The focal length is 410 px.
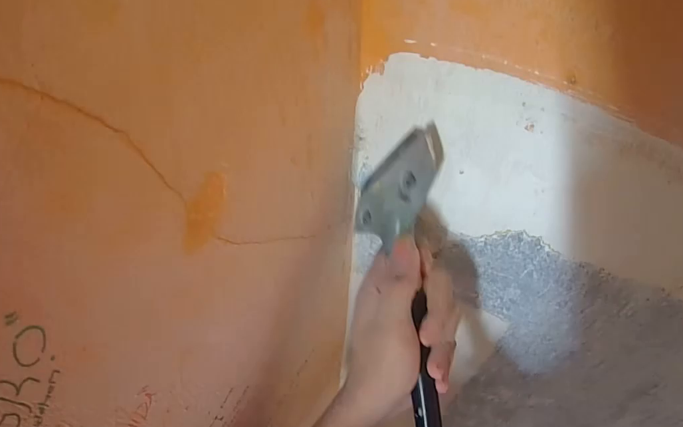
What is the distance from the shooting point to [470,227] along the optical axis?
30.6 cm

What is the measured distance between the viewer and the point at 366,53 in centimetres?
24.0

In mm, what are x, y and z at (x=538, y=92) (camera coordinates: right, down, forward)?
(114, -68, 209)

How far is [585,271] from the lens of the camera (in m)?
0.279

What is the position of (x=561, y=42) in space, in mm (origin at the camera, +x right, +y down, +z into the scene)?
(119, -88, 181)

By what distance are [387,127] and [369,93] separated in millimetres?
28

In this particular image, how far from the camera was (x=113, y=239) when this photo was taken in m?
0.112

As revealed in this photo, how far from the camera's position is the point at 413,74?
23.9 centimetres

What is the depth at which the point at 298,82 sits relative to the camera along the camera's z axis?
0.619ft

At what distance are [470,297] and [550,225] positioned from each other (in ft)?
0.388

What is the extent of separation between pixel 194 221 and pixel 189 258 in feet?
0.054

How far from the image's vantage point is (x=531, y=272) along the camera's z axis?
30.7 cm

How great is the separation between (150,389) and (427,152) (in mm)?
203

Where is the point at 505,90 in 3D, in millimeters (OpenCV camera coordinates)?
(97, -70, 218)

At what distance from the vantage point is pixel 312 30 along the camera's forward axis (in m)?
0.180

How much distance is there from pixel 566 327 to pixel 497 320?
70 mm

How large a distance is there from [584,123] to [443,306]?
0.148m

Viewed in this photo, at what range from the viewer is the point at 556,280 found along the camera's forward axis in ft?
0.981
